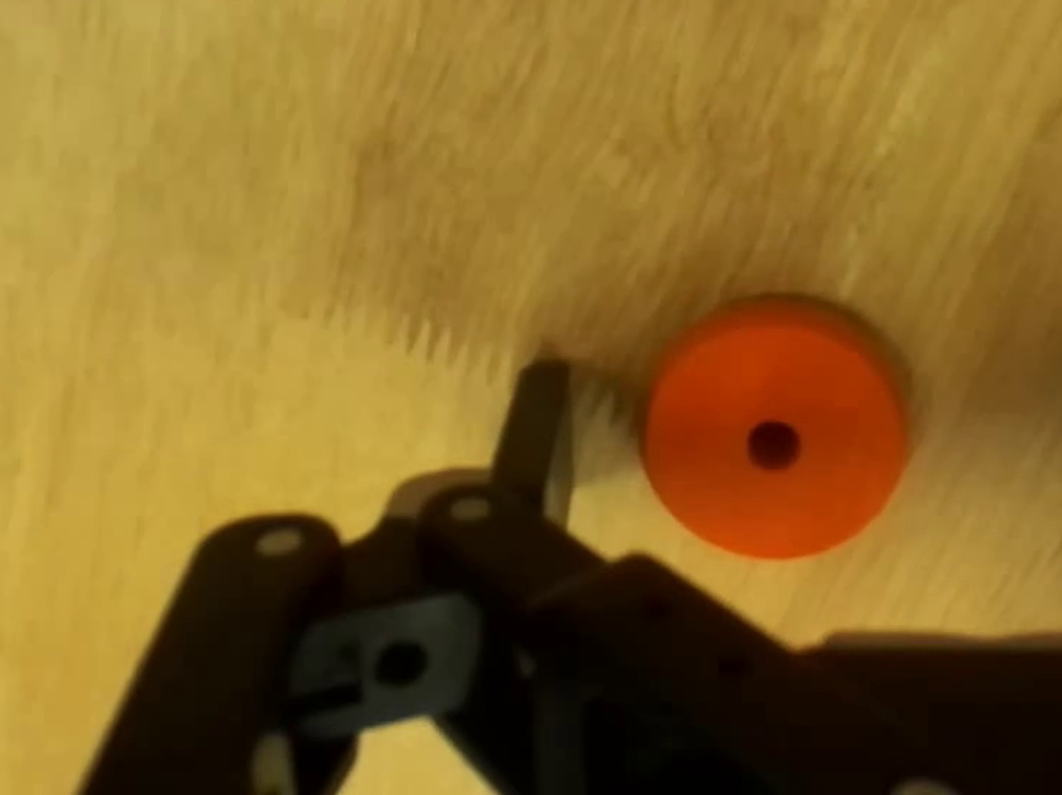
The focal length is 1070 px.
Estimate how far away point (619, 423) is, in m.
0.156
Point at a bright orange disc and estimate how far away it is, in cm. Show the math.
Position in the image: (774, 436)
Edge pixels: (645, 428), (907, 428)
Size in pixels = 907 − 645 = 262 px
True size ≈ 3.5 cm
Distance from the camera = focal length × true size ÷ size in pixels = 1070 × 3.5 ÷ 262 = 14.3 cm
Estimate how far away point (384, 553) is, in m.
0.114
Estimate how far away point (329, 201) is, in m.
0.151
